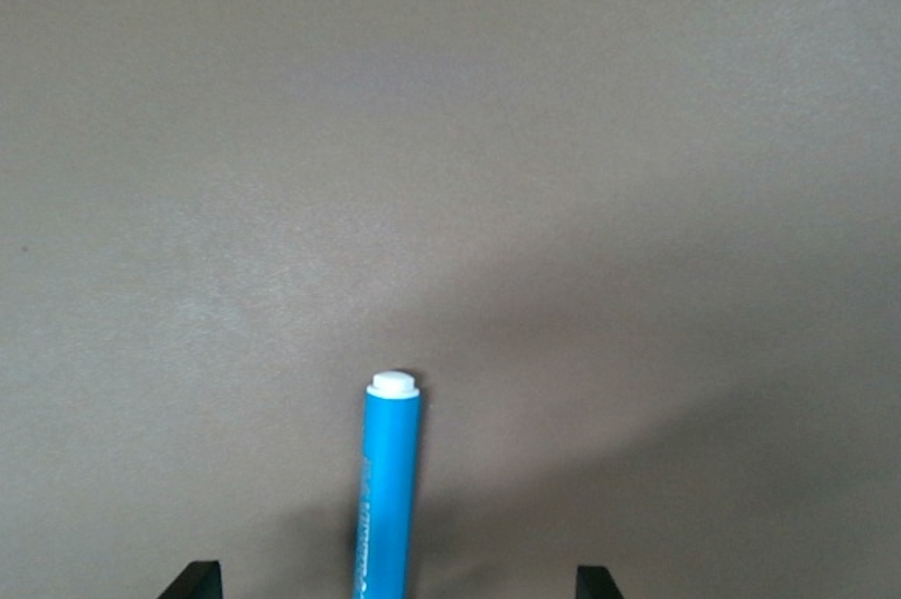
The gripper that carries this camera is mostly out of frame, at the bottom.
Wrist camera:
### Lining up with the blue marker at (390, 396) — what's the left/right and up/down move for the gripper?
a: 5mm to the left, 48mm up b: 5mm to the left, 48mm down
a

### how far forward must the claw go to be level with the blue marker at (390, 396)
(Unit: millimeters)
15mm

